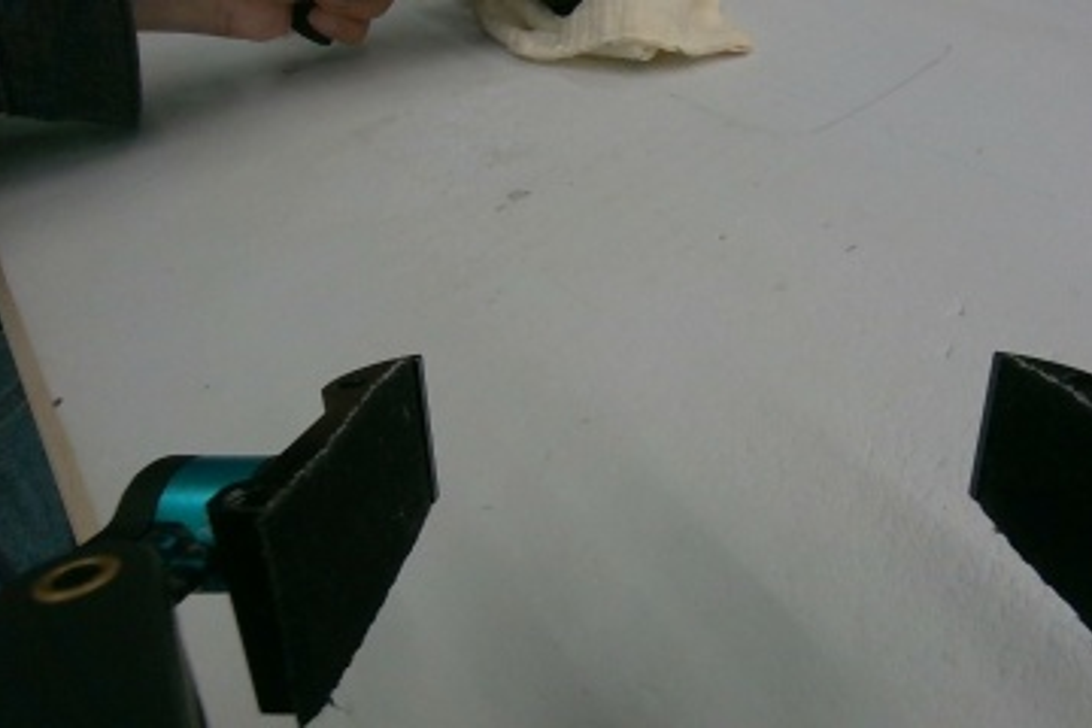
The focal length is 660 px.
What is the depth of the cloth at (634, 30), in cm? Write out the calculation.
Real size ≈ 13.5 cm
Edges: (486, 30), (741, 30)
Size in the image = 741 - 486 = 255 px
Depth = focal length * real size / size in the image = 660 * 13.5 / 255 = 34.9 cm
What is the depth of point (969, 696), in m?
0.13
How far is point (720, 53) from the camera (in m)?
0.34
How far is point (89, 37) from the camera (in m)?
0.28
